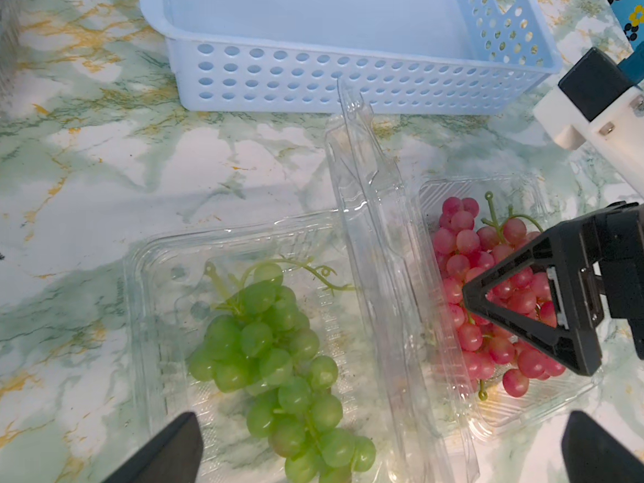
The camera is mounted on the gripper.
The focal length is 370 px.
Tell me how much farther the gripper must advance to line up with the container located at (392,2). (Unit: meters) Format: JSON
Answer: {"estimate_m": 0.401}
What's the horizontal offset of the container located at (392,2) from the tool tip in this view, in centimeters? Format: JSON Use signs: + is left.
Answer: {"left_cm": -1.9}
